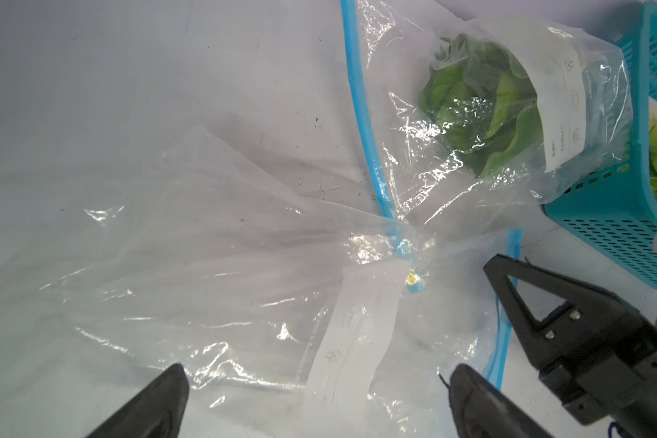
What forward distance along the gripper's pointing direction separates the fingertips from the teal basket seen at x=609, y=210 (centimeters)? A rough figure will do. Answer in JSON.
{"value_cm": 19}

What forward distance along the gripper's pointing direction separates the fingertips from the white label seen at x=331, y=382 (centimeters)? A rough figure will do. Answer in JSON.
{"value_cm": 8}

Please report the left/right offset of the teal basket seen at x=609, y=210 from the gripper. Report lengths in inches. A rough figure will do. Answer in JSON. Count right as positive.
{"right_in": 11}

